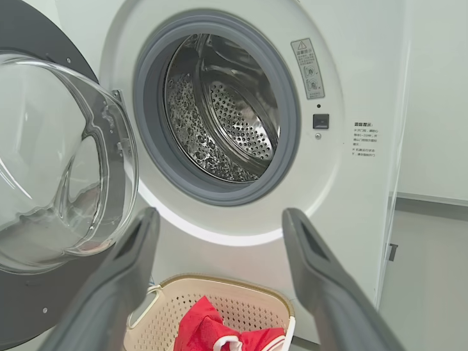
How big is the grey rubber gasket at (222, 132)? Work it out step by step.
Physical size: about 31.3 cm
Opposite edges: (189, 12), (243, 204)
Size in the image = sqrt((243 - 189)^2 + (204 - 12)^2) = 199 px
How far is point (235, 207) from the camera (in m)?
0.583
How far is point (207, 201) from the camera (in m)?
0.602
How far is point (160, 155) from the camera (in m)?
0.617
